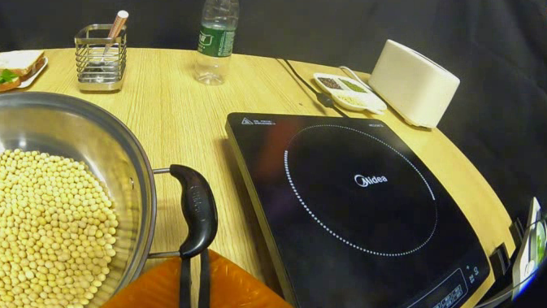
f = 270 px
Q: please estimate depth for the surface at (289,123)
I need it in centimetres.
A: I'd say 30.0cm.
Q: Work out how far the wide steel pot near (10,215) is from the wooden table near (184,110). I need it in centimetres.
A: Roughly 27.9cm in a straight line.
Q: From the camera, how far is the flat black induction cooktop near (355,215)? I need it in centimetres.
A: 21.7cm or so.
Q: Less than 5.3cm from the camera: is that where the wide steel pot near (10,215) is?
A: No.
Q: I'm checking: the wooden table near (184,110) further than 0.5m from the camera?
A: No.
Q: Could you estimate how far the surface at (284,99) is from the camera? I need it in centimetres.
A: Maybe 46.3cm.
